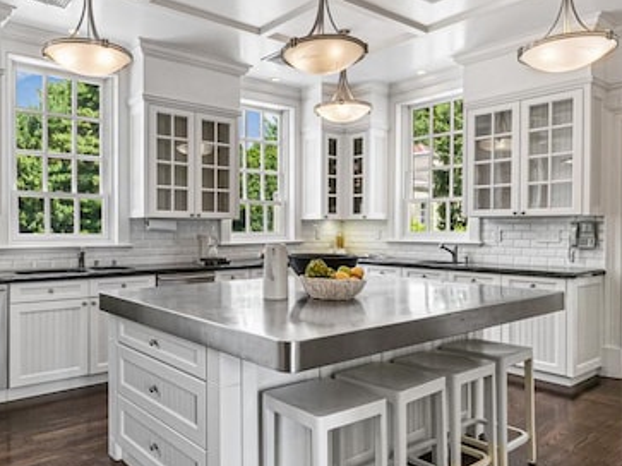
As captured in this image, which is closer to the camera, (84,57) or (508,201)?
(84,57)

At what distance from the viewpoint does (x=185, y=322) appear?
7.29 feet

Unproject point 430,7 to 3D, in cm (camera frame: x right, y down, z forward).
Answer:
(93, -179, 450)

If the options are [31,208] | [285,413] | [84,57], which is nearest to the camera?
[285,413]

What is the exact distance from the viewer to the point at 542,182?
5.18m

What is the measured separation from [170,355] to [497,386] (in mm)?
1657

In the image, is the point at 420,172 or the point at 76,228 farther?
the point at 420,172

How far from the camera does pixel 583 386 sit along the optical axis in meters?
4.78

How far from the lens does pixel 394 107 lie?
691 centimetres

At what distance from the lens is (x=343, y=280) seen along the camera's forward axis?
2680 millimetres

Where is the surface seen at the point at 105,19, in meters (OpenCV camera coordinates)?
(-1.71, -1.77, 4.46)

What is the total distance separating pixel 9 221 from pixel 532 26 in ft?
15.7

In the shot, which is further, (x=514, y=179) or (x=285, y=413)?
(x=514, y=179)

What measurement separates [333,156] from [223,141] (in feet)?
5.79

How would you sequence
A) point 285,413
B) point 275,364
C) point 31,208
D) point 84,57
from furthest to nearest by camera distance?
point 31,208 > point 84,57 > point 285,413 > point 275,364

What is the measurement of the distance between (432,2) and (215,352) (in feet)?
11.2

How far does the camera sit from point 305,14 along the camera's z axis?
450 cm

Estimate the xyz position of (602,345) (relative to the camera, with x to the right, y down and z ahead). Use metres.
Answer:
(2.51, 0.97, 5.14)

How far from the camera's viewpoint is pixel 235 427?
2245mm

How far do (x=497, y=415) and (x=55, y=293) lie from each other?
3213 mm

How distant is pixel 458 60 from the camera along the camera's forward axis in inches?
224

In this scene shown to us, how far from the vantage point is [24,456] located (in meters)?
3.08

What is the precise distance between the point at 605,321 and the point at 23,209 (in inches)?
206
